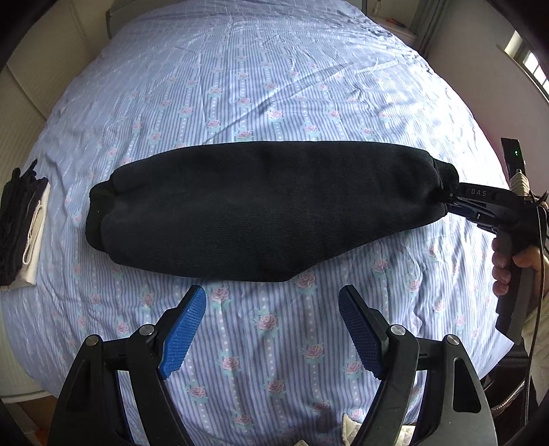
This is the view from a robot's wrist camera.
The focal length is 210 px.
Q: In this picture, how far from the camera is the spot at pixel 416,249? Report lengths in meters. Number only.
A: 0.254
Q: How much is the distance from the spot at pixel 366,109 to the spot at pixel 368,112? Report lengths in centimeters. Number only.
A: 0.6
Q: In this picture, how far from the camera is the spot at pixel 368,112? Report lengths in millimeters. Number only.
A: 320
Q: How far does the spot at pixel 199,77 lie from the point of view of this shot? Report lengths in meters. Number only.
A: 0.335
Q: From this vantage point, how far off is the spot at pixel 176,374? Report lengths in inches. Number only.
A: 8.1
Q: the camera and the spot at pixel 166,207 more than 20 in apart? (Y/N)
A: N.
